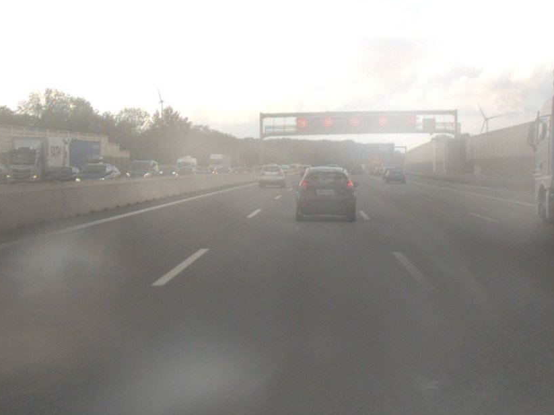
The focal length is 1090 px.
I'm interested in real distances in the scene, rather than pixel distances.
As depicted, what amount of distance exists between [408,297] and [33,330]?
443cm

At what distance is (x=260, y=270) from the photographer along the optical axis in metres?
15.8

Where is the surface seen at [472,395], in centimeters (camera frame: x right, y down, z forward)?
(131, 120, 728)

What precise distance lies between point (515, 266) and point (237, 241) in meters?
6.48

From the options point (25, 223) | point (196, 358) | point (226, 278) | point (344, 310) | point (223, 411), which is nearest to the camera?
point (223, 411)

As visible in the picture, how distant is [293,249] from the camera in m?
19.6

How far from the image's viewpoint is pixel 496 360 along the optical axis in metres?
8.55

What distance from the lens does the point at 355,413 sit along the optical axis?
6745mm

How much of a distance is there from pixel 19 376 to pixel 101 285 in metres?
5.86

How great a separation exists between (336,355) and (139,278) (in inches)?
267

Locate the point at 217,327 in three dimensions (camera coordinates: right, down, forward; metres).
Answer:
(-0.56, 1.07, 10.26)

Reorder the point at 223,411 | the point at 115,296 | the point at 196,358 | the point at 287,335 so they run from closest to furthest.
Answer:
the point at 223,411
the point at 196,358
the point at 287,335
the point at 115,296

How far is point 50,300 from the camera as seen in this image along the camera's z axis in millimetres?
12313

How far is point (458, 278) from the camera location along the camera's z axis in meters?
14.9

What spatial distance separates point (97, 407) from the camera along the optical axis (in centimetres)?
703

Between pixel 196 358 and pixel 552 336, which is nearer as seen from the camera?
pixel 196 358

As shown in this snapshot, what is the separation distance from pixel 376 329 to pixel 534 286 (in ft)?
14.2

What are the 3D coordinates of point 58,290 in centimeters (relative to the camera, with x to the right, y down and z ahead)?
(-259, 94, 1319)

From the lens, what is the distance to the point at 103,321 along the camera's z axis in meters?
10.6

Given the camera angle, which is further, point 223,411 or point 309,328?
point 309,328

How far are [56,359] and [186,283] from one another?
554cm

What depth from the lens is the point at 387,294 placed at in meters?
13.0

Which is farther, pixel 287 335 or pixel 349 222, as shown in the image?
pixel 349 222
